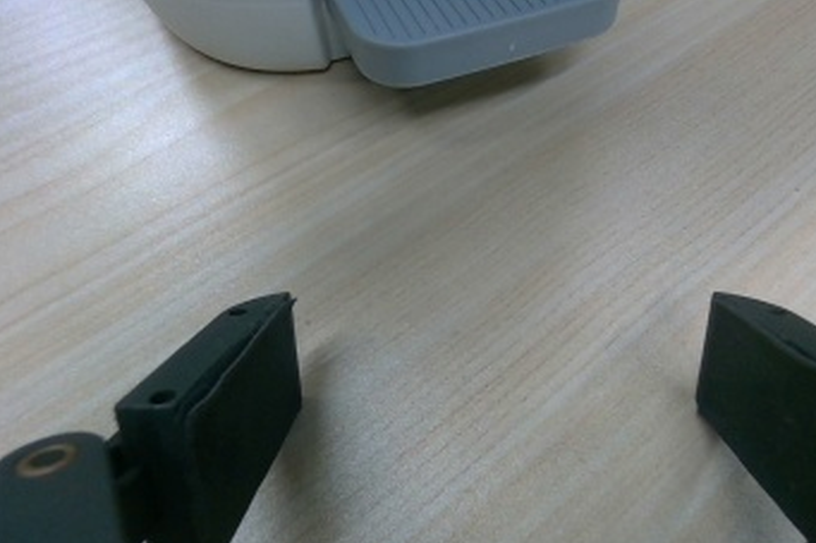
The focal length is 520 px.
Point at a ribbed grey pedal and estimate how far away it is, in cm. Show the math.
Location: (422, 39)
Opposite edges: (345, 41), (573, 41)
Span in pixels = 573 - 345 = 228 px
True span ≈ 5.3 cm
Depth = focal length · true span / span in pixels = 520 · 5.3 / 228 = 12.1 cm
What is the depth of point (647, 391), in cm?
10.4
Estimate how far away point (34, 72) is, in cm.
14.5
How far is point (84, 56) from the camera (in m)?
0.149
